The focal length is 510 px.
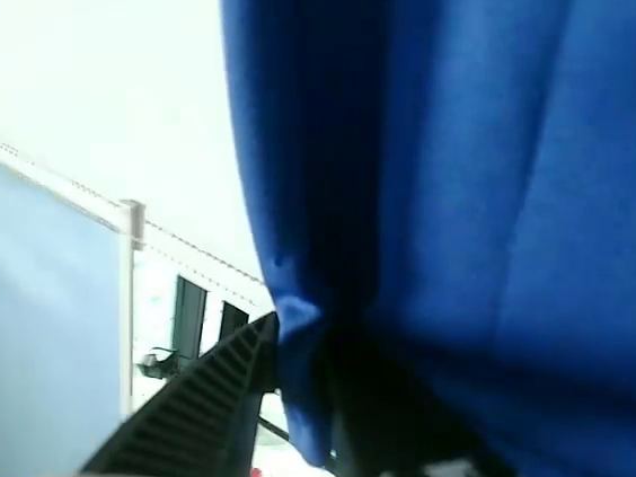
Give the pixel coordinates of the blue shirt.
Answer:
(483,188)

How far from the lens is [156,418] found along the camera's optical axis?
9.0 cm

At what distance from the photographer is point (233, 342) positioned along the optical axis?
0.115 metres

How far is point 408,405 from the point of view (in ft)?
0.315

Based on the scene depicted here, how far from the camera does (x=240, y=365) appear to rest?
0.108m

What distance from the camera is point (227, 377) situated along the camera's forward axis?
0.104m

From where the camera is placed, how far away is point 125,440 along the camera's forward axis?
85 mm

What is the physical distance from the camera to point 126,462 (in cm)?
8.1

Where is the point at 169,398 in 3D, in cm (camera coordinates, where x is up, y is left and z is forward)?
(-3.0, 2.8, 9.5)

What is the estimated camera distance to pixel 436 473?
0.075 m
